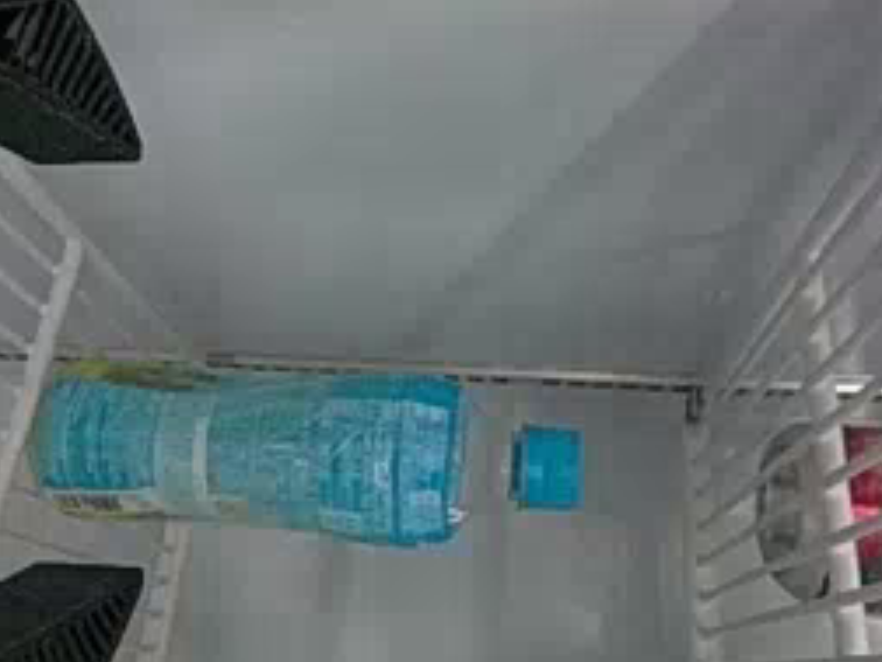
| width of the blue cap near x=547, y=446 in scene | 2.3cm |
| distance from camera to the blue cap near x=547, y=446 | 27.2cm |
